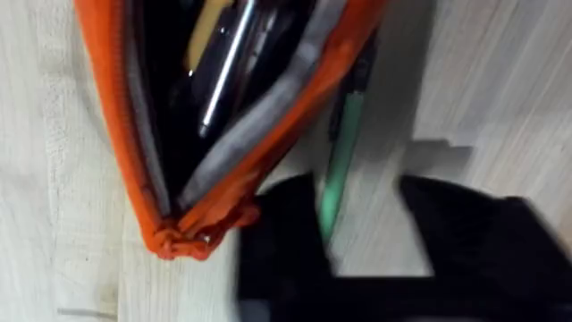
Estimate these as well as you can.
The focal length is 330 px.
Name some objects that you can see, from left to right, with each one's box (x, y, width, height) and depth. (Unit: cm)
- yellow pen: [184, 0, 50, 72], 13.1 cm
- silver pen: [198, 0, 60, 138], 13.1 cm
- green pen: [319, 32, 57, 210], 18.8 cm

